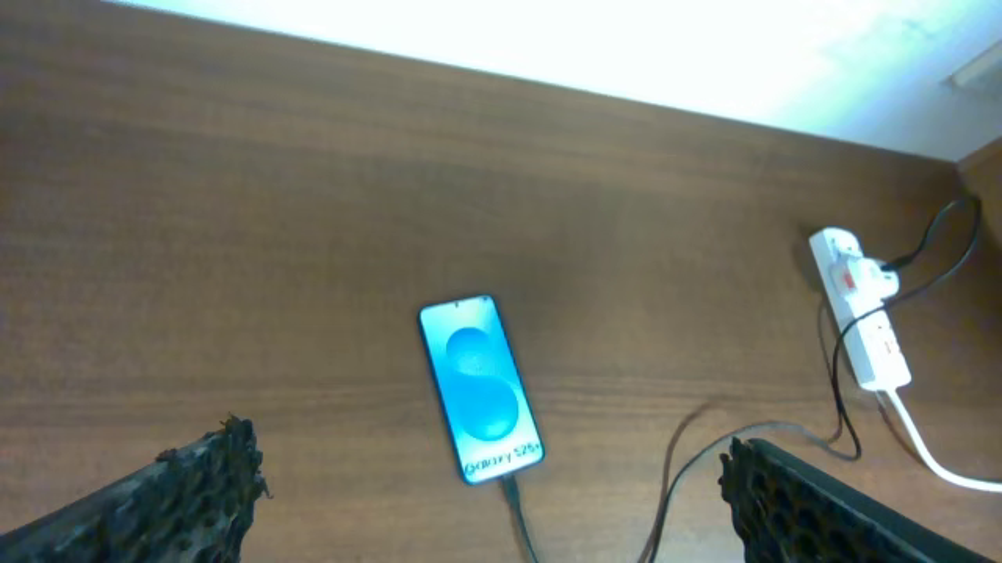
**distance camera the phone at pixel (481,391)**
Roughly 44.7 centimetres.

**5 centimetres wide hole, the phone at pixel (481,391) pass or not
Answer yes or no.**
No

